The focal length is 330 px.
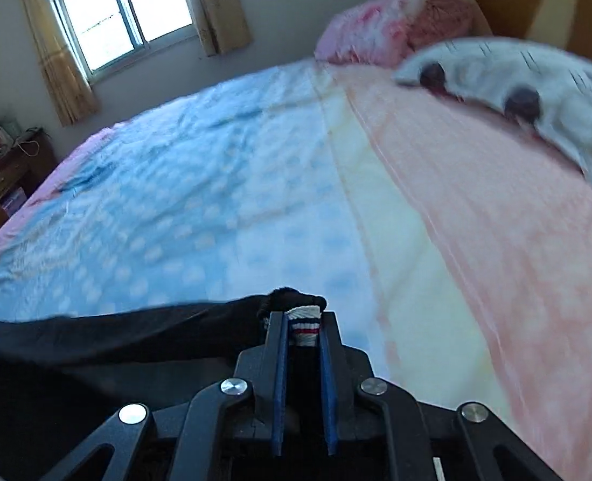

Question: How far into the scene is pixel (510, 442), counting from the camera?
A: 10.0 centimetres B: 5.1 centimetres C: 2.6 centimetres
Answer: B

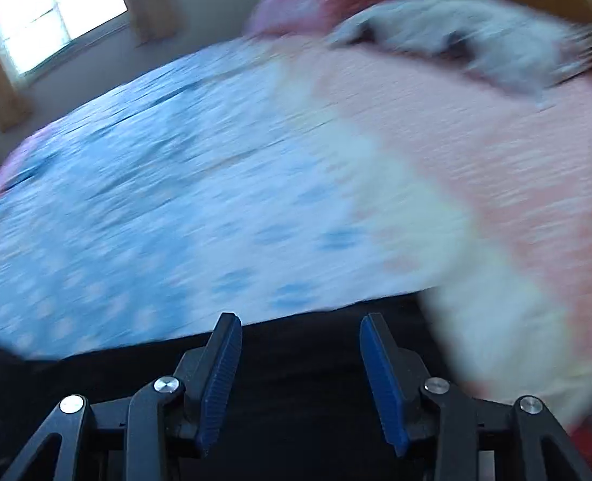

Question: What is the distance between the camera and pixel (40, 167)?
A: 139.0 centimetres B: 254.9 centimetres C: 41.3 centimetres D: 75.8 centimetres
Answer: D

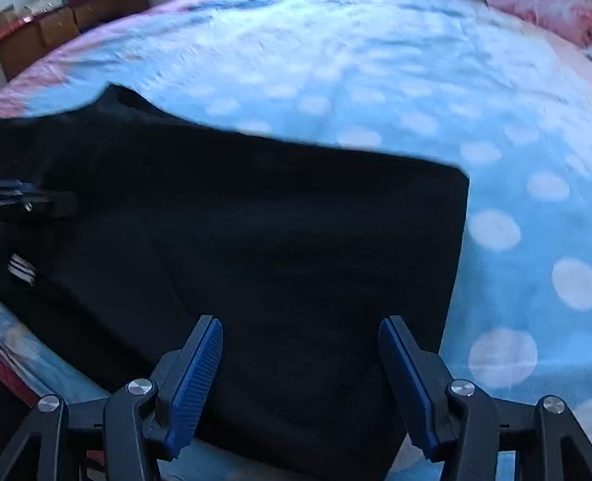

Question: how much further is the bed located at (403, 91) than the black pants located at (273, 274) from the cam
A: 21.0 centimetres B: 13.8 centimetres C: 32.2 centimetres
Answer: B

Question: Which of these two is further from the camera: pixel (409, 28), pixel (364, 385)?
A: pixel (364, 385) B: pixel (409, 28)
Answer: B

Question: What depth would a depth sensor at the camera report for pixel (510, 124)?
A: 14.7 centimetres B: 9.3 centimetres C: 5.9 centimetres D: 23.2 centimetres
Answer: D

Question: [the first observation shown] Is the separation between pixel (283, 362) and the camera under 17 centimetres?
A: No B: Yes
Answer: B

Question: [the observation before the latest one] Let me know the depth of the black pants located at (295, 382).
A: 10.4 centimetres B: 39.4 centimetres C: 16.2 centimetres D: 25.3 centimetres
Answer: C

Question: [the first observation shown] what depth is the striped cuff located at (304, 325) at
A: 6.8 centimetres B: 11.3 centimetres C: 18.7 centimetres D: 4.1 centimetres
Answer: B

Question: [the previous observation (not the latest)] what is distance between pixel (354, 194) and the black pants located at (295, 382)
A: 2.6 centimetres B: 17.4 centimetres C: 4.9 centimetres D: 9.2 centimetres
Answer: B

